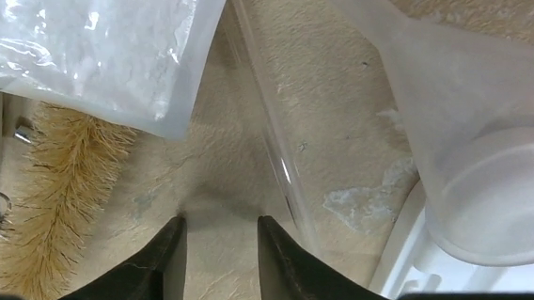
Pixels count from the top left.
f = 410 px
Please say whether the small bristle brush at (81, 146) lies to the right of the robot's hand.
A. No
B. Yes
A
